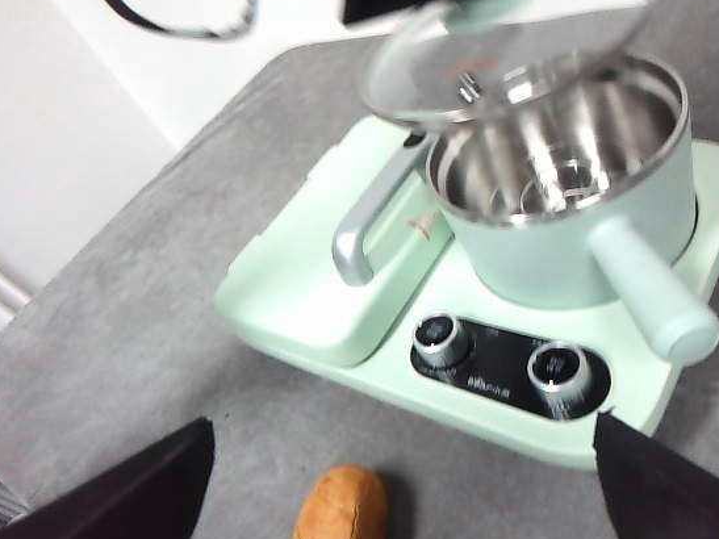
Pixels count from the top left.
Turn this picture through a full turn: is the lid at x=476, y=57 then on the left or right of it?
right
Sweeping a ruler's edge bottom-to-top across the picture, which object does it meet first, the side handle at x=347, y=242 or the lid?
the side handle
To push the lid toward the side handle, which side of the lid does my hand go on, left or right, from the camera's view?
right
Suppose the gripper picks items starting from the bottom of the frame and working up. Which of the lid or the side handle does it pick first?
the side handle
